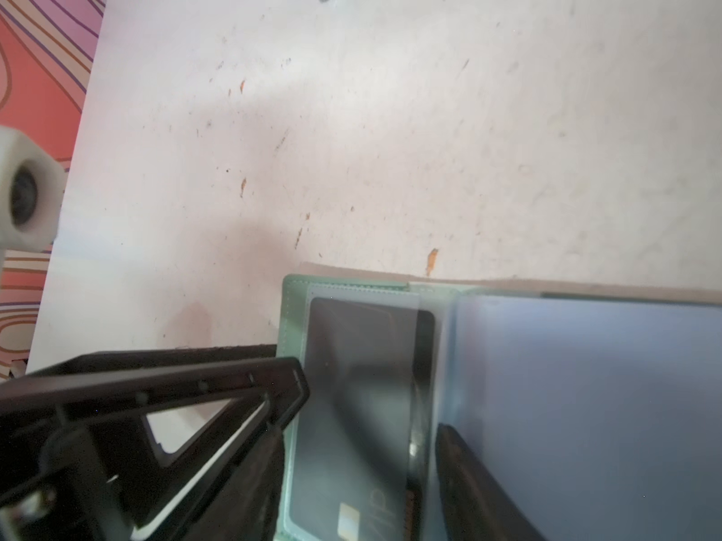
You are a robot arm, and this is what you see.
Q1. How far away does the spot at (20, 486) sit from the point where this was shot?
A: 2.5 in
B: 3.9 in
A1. A: 2.5 in

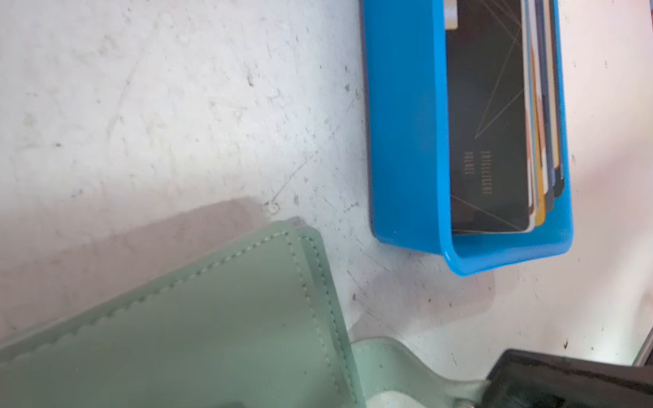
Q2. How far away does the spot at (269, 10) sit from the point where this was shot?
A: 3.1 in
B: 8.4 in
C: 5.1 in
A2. C: 5.1 in

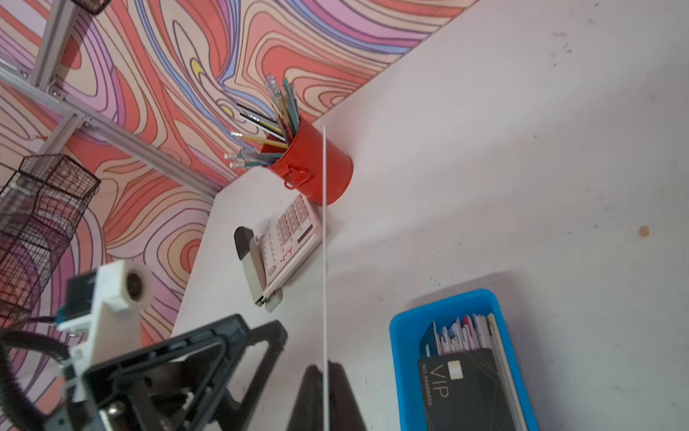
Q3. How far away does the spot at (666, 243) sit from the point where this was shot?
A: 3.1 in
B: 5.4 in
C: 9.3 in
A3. C: 9.3 in

